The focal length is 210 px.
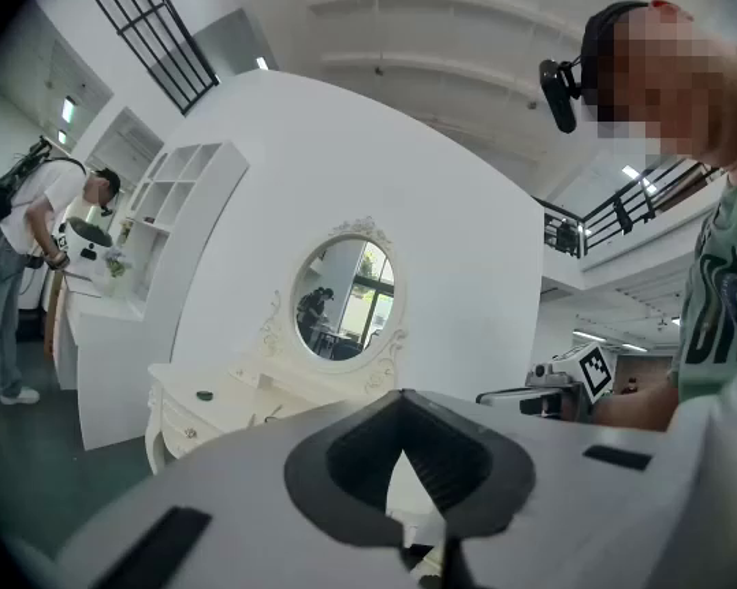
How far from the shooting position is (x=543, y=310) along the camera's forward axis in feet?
8.848

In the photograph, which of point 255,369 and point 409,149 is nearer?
point 255,369

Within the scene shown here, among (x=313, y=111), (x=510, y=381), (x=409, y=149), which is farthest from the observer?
(x=313, y=111)

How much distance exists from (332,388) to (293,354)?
0.760 feet

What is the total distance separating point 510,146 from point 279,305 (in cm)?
529.5

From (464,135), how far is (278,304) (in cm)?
490.5

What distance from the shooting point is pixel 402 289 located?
2.844 feet

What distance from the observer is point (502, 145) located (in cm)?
333.7

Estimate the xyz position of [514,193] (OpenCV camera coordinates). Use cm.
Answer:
(81.2, -58.2, 92.1)

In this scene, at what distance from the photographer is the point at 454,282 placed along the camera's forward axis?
86.3 cm

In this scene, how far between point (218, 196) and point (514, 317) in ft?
5.962

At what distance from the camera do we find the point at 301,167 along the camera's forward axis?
1.129m

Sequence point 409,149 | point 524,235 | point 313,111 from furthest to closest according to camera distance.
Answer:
1. point 313,111
2. point 409,149
3. point 524,235

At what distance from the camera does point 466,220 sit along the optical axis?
2.995 feet

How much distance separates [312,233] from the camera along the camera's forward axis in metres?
1.001

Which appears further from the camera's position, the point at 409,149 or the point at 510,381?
the point at 409,149

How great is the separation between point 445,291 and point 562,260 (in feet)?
9.556

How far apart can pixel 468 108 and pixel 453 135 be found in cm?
68.4

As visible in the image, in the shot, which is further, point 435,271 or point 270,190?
point 270,190

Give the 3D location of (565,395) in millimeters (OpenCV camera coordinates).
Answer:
(230, 124, 166)

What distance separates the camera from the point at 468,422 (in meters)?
0.063

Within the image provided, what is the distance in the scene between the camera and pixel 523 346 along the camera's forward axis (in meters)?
0.776

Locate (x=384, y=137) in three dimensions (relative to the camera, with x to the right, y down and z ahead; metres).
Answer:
(0.077, -0.974, 1.093)
